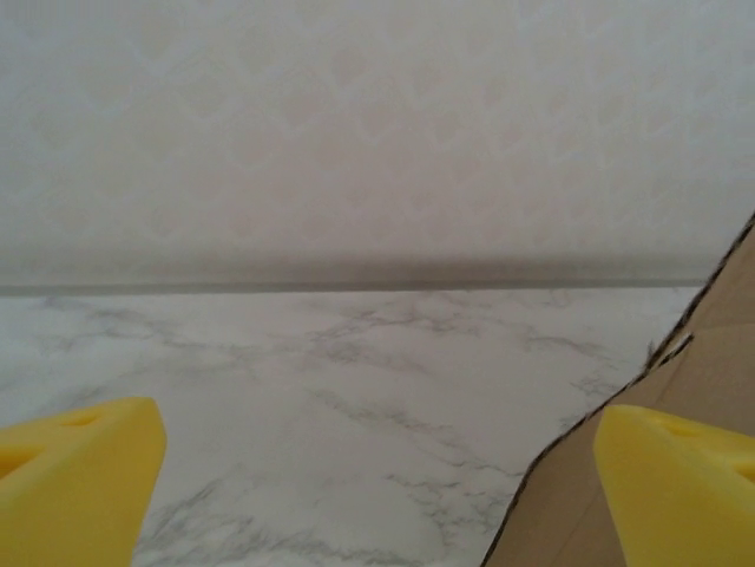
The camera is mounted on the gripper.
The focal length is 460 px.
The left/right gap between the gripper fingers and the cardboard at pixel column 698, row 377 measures 8.7 cm right.
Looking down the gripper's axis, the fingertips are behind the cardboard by 2.9 cm.
